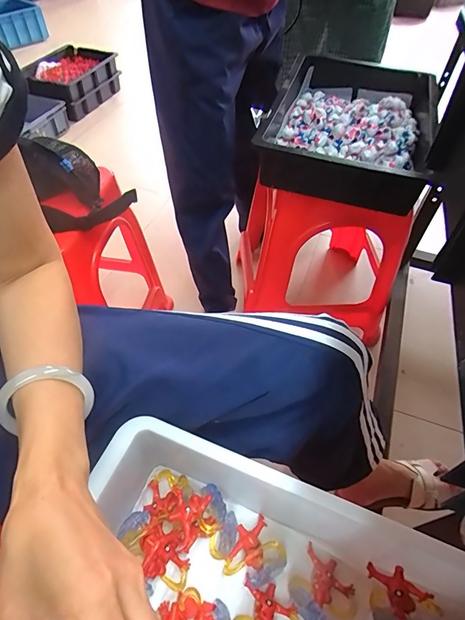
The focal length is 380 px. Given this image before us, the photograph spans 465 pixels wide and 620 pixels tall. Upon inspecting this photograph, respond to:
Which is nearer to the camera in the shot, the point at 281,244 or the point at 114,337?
the point at 114,337

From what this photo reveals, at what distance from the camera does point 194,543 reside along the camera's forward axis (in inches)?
14.01

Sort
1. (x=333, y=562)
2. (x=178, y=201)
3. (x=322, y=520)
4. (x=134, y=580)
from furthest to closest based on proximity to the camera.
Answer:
1. (x=178, y=201)
2. (x=333, y=562)
3. (x=322, y=520)
4. (x=134, y=580)

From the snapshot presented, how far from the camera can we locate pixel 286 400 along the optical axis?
348mm

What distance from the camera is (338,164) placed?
2.081ft

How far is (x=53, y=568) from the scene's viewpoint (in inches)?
7.52

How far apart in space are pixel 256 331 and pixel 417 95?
37.70 inches

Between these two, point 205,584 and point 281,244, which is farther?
point 281,244

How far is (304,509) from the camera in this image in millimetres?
319

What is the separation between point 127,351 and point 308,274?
1.30m

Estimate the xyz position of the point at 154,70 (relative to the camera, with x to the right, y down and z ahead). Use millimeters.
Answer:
(-152, -470, 738)

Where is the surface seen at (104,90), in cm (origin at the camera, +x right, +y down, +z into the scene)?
(-79.8, -136.1, 233.8)

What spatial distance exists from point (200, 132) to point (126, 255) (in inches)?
17.33

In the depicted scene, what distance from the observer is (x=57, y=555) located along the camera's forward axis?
0.640 feet

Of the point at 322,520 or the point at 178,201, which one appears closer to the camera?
the point at 322,520

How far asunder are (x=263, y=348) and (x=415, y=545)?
0.19m

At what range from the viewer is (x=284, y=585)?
342 mm

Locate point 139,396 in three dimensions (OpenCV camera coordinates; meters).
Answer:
(-0.082, 0.075, 0.330)

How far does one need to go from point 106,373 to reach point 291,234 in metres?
0.64

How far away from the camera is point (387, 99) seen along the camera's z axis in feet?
2.93

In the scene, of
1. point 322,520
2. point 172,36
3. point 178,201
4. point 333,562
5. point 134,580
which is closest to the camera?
point 134,580

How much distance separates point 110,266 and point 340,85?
0.82 metres

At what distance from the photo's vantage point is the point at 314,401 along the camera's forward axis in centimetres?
36.4
